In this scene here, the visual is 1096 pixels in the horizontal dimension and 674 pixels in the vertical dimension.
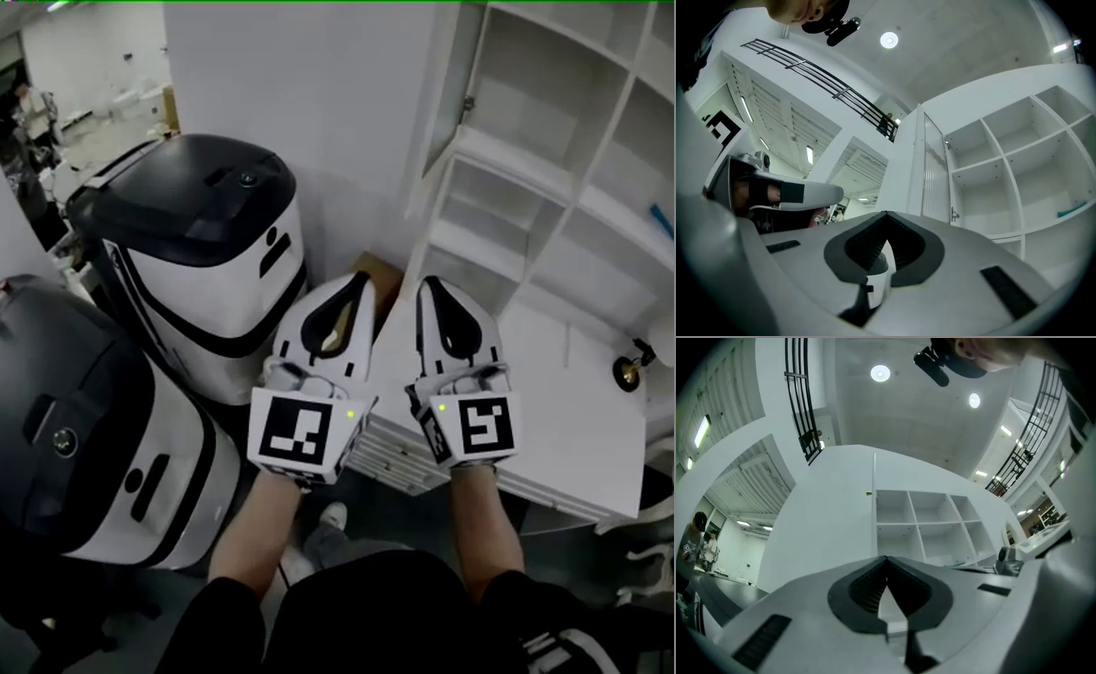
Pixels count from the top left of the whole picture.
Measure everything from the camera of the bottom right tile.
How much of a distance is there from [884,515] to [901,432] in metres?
4.561

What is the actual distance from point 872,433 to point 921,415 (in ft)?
7.471

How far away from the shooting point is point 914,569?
3.04 inches

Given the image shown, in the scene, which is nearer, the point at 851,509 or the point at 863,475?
the point at 851,509

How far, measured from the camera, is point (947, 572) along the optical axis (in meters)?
0.062

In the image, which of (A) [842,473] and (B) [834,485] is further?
(A) [842,473]

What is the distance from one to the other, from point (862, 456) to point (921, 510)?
1438mm

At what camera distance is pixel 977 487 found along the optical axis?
1613 mm

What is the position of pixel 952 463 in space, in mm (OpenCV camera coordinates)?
(3751, -2403, 4958)

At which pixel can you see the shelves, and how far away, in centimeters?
(930, 524), 67.3 centimeters

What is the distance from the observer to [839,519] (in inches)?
35.65

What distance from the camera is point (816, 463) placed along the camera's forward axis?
153.0cm

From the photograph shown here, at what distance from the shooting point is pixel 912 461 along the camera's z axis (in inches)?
71.99

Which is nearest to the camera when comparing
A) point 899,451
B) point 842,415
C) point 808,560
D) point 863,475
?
point 808,560

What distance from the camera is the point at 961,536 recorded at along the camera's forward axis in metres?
0.680

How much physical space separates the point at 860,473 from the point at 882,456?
0.689 m

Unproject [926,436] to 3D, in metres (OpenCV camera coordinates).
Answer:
(1.933, -3.244, 4.078)

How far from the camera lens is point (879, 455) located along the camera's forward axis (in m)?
1.849

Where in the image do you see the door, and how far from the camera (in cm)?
(825, 521), 87.8 cm
